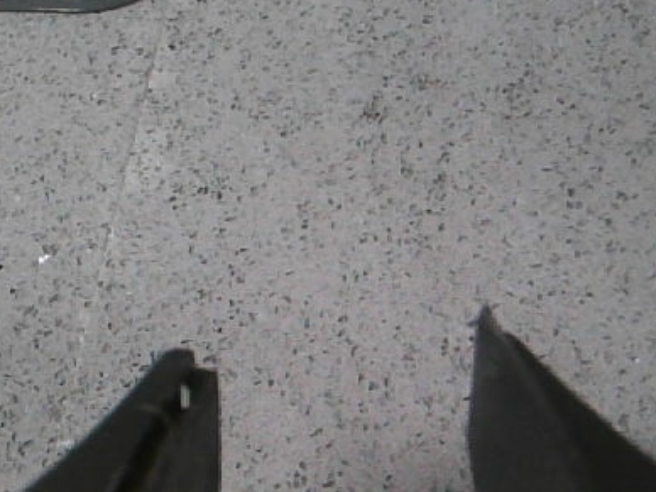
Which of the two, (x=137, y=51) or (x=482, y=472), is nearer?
(x=482, y=472)

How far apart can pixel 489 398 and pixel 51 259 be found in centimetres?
20.5

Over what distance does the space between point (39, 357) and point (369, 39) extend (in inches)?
6.17

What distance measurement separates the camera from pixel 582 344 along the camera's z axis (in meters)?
0.245

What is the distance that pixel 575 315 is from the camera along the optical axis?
24.8cm

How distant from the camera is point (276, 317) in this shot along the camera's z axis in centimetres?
25.8

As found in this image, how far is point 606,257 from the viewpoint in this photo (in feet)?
0.837

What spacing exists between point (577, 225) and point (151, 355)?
0.450 feet

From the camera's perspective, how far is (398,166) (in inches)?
10.90

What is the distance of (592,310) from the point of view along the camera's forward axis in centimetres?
24.9

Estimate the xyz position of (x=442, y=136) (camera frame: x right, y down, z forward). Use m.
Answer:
(0.039, -0.037, 0.280)

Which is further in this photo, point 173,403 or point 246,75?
point 246,75

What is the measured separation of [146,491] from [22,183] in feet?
0.750

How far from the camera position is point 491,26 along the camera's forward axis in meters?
0.298

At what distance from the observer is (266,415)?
246mm

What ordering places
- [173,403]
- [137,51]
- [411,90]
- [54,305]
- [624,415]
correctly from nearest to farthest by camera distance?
[173,403] < [624,415] < [54,305] < [411,90] < [137,51]

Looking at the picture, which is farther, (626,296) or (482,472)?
(626,296)

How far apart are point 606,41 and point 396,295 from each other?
12.1 cm

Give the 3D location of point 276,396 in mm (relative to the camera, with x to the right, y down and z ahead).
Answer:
(-15, 44, 248)

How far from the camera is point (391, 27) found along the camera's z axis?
30.3cm

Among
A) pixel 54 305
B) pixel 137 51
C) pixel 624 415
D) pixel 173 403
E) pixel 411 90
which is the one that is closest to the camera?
pixel 173 403

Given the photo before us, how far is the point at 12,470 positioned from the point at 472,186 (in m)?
0.163

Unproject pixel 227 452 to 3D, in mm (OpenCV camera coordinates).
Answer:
(-29, 58, 242)
